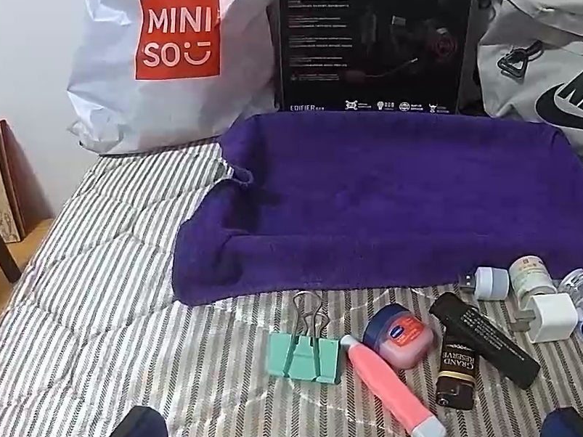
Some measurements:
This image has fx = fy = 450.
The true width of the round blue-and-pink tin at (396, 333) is 41 millimeters.
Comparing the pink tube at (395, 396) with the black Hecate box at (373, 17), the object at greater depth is the black Hecate box.
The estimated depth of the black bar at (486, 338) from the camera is 263 millimeters.
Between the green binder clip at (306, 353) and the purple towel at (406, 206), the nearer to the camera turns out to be the green binder clip.
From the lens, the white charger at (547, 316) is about 268 millimeters away.
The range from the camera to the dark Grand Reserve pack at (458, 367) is 259 millimeters.
